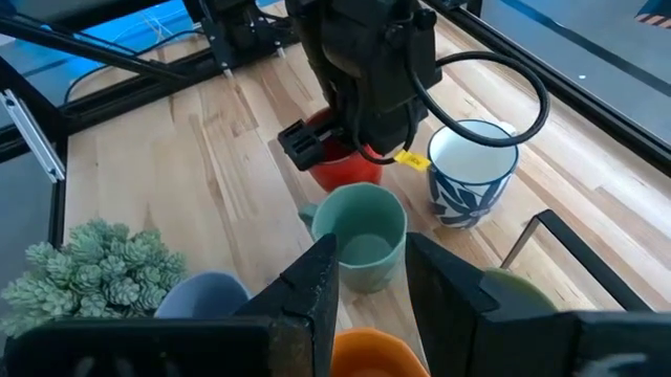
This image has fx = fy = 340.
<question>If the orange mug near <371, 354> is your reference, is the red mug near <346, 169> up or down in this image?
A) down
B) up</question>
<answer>B</answer>
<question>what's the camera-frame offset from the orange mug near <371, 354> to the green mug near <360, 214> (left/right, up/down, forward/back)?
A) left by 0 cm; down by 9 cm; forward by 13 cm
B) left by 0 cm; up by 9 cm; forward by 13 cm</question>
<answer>B</answer>
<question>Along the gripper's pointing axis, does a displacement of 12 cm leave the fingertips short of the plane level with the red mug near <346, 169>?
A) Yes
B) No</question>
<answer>A</answer>
